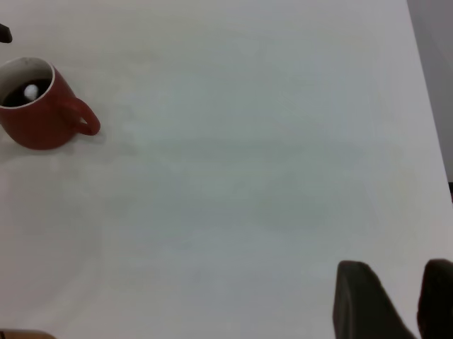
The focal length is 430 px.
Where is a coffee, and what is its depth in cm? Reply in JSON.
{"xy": [16, 98], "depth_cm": 55.1}
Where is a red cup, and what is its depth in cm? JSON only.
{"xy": [43, 123], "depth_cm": 52.4}
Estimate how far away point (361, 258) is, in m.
0.49
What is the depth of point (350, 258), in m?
0.49
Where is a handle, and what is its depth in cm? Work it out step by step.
Pixel: (74, 105)
Edges: (68, 97), (94, 135)
Size in pixels = sqrt((94 - 68)^2 + (135 - 97)^2) = 46 px
Real size ≈ 5.9 cm
Distance = focal length * real size / size in pixels = 430 * 5.9 / 46 = 55.2 cm
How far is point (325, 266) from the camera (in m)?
0.49
